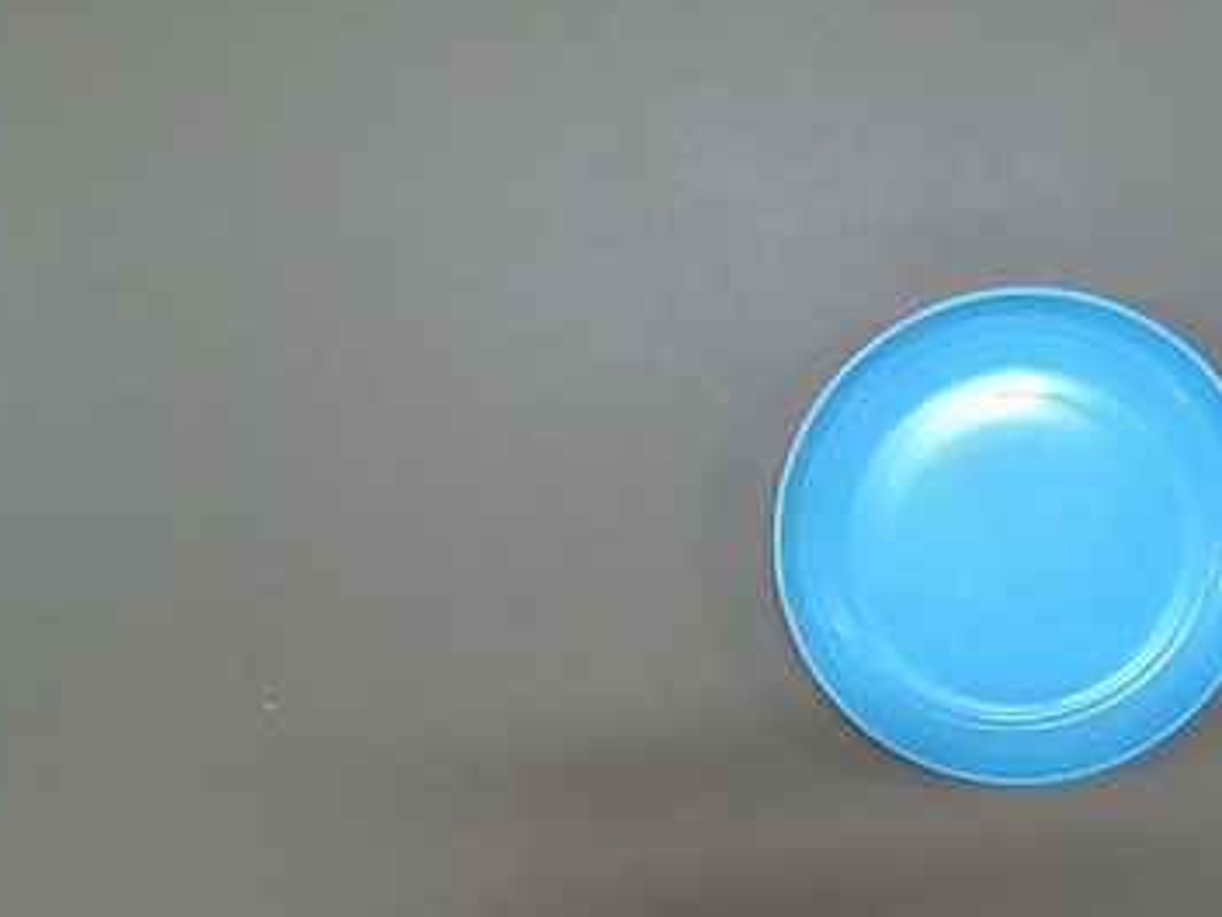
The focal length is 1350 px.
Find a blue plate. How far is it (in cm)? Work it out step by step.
Pixel: (1029, 491)
Edge pixels: (1024, 290), (1024, 783)
Span in pixels = 783 − 290 = 493 px
True span ≈ 19.6 cm
Depth = focal length × true span / span in pixels = 1350 × 19.6 / 493 = 53.7 cm
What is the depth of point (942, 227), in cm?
54.1
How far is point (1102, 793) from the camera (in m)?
0.570
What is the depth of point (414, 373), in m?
0.552
